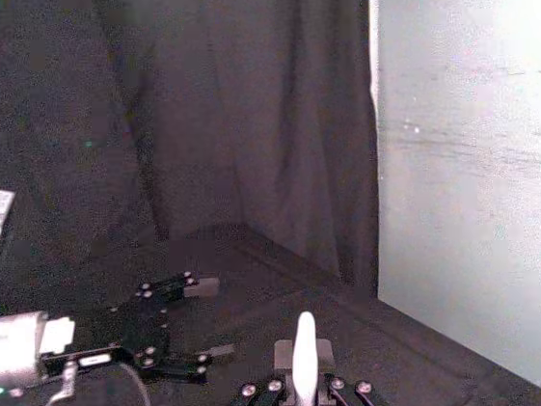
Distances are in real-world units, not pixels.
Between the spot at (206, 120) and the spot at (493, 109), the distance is 52 cm.
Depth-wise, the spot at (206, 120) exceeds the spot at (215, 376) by 35 cm.
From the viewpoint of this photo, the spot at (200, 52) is 72 cm away.
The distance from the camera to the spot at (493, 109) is 62 cm.
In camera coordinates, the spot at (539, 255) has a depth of 61 cm.
